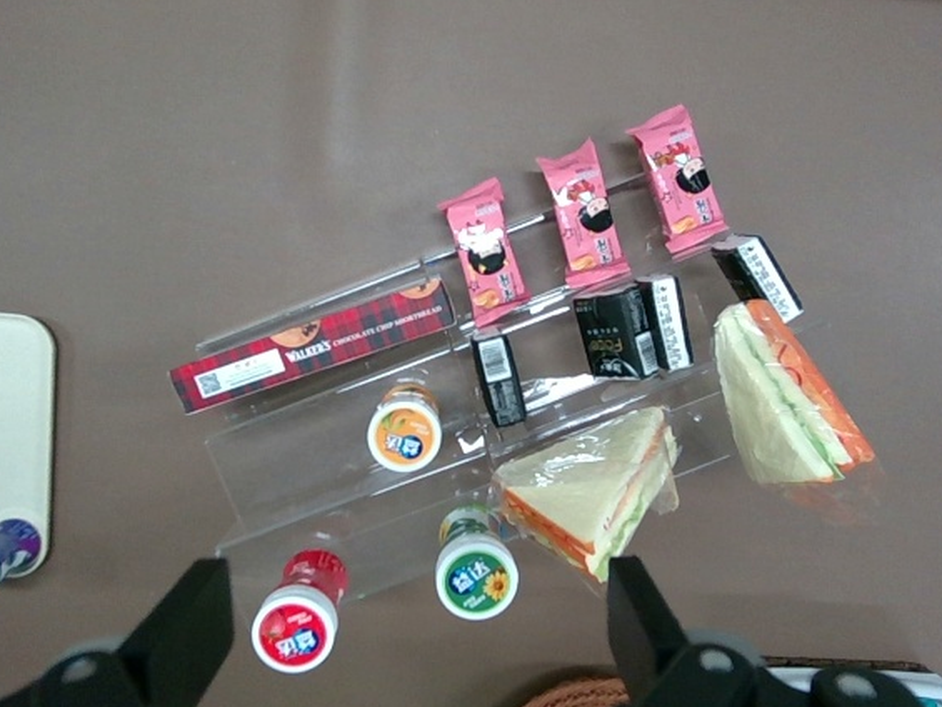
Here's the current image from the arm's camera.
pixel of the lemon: not in the image
